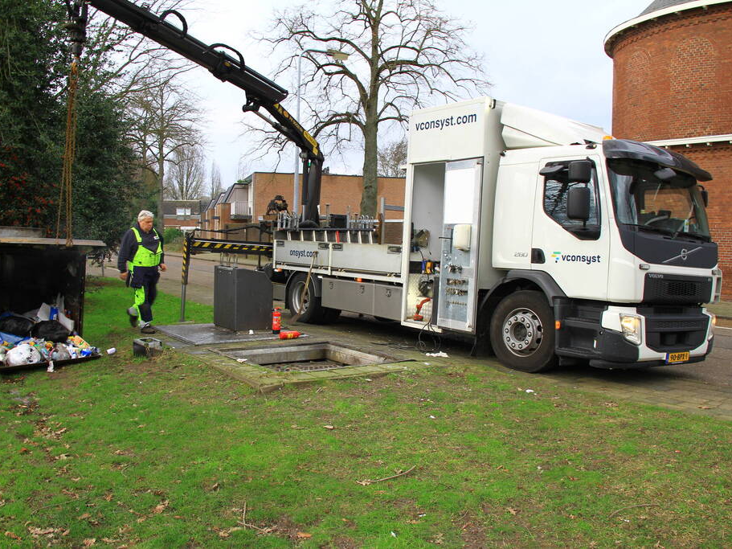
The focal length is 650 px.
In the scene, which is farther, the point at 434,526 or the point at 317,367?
the point at 317,367

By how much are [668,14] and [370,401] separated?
2345cm

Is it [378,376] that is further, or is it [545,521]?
[378,376]

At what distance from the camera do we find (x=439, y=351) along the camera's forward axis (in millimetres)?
9596

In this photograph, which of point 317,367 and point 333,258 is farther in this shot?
point 333,258

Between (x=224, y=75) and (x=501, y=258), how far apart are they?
6.36m

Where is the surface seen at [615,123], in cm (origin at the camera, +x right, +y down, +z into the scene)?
(1033, -625, 2715)

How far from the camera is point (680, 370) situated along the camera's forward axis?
29.2ft

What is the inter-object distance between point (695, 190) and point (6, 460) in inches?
315

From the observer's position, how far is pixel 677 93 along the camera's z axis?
24.1 meters

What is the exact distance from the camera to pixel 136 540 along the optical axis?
11.7ft

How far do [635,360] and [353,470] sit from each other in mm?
4154

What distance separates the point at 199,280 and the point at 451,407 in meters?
18.8

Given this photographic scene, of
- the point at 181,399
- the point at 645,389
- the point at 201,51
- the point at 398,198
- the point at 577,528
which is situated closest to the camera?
the point at 577,528

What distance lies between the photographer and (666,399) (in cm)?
699

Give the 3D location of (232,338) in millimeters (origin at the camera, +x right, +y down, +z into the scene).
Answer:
(-1885, 896, 9124)

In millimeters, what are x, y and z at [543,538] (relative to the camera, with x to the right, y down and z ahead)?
(981, 1457, 3618)

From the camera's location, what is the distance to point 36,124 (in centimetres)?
1179

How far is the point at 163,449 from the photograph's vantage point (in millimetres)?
4905

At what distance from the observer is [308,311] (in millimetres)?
12311

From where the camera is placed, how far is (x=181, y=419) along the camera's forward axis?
5579 mm

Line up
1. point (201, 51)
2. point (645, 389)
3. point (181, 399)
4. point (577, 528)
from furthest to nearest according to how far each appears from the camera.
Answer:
1. point (201, 51)
2. point (645, 389)
3. point (181, 399)
4. point (577, 528)

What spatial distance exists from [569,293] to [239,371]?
3892 mm
